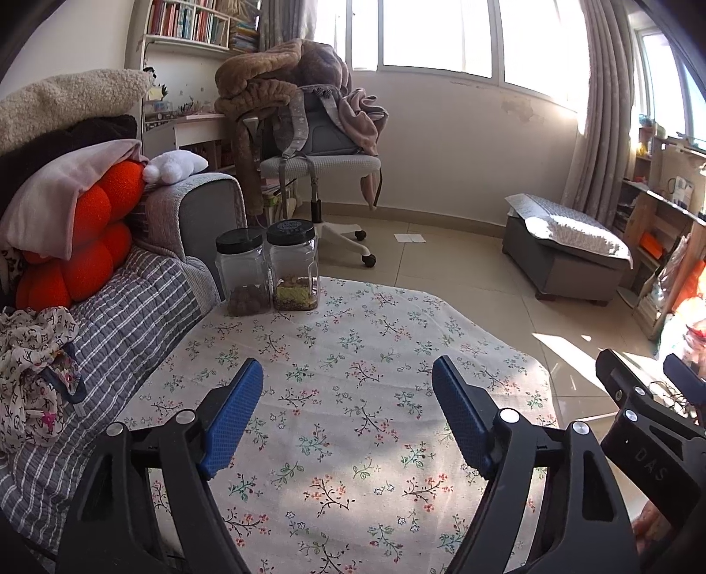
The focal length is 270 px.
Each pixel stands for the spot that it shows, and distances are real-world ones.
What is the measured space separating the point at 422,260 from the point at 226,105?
1169mm

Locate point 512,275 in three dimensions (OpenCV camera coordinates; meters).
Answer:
(0.844, -0.086, 1.209)

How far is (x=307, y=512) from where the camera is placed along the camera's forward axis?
0.226 meters

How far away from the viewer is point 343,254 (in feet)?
4.467

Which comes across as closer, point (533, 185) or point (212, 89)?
point (212, 89)

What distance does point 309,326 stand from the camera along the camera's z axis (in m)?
0.493

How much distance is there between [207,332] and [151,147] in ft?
3.042

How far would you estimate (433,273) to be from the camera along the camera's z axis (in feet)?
3.965

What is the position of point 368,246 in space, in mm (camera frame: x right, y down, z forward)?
(109, -248, 1453)

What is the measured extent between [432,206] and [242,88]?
4.529ft

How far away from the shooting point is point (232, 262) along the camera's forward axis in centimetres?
46.8

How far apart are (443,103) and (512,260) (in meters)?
1.067

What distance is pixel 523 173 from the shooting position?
1.392 meters

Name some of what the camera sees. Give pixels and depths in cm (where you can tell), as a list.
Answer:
- floral cloth (344,353): 44.2 cm
- orange cushion (75,247)

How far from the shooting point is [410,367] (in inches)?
16.29

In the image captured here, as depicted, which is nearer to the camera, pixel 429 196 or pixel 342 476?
pixel 342 476

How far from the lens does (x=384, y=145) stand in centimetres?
160.5

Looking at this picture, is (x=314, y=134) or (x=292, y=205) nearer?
(x=314, y=134)
